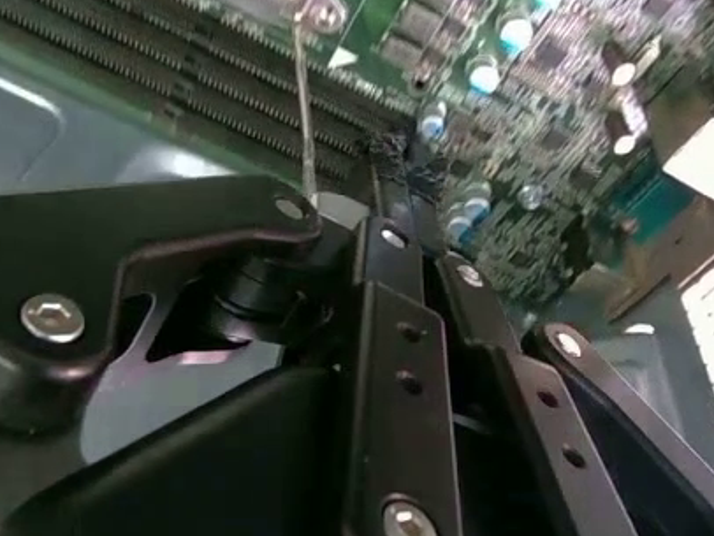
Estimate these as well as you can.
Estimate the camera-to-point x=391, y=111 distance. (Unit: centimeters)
20.5 cm
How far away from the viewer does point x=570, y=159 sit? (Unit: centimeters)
21.1 cm
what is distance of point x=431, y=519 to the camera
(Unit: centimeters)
6.6 cm
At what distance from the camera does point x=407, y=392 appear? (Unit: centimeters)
8.1 cm
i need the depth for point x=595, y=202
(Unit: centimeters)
22.0 cm
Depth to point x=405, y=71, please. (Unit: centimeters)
19.6 cm
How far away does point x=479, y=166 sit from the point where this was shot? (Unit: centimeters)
21.6 cm
